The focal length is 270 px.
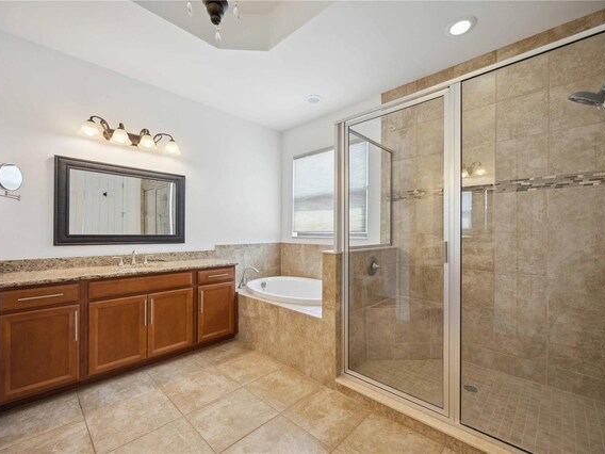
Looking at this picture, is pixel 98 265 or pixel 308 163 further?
pixel 308 163

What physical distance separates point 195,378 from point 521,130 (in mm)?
3181

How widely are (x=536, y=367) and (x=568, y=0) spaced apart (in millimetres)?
2498

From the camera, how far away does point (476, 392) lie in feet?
5.79

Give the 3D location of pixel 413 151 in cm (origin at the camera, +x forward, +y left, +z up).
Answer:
(227, -94, 63)

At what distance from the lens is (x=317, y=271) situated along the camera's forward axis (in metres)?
3.49

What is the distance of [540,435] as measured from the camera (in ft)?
4.84

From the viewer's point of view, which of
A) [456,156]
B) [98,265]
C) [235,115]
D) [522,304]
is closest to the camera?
[456,156]

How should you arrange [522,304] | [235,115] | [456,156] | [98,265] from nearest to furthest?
[456,156], [522,304], [98,265], [235,115]

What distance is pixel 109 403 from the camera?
1.92 metres

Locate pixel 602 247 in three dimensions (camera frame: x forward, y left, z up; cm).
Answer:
(173, -196, -13)

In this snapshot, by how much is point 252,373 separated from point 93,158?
2.38m

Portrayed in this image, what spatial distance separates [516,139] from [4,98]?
12.8 ft

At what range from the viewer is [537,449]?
4.55 ft

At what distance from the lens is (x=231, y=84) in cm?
278

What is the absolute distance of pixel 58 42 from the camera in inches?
88.9

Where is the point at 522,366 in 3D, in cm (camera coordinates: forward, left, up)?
(202, -167, -105)

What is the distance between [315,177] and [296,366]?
2.27 meters

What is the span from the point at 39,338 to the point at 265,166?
2852mm

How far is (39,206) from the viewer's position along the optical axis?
2298 mm

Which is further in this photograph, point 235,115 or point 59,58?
point 235,115

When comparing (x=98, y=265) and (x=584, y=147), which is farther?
(x=98, y=265)

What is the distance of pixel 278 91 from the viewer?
2.87 metres
